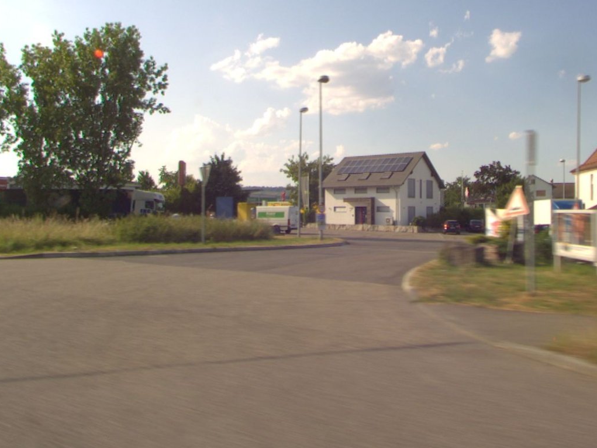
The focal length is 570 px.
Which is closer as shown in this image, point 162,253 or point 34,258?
point 34,258

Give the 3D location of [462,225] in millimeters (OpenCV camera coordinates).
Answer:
(21332, 185, 73775)

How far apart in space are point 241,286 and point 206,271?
115 inches

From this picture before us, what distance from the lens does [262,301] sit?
30.9ft

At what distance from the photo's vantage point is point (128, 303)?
906cm

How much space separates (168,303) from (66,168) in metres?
44.4

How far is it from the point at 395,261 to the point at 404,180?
170ft

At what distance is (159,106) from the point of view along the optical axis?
181 ft

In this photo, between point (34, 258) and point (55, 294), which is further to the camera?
point (34, 258)

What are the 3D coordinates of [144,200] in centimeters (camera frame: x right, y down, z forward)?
(-1496, -220, 5661)

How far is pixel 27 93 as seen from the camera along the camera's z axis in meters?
51.5

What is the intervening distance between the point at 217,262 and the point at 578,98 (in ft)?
68.1

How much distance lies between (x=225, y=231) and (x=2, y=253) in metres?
10.9

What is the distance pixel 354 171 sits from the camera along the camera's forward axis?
7446 centimetres

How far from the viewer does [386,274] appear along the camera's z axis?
44.8 ft

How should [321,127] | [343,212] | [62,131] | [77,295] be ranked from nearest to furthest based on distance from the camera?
[77,295]
[321,127]
[62,131]
[343,212]

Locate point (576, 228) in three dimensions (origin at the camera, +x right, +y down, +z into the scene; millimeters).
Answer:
(5916, 86, 11955)

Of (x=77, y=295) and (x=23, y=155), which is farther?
(x=23, y=155)

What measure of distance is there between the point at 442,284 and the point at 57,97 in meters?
48.6

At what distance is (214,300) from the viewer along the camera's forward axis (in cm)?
935

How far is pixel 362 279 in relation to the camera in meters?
12.6

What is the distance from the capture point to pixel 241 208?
42126mm

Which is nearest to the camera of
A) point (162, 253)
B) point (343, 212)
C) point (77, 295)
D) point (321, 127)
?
point (77, 295)
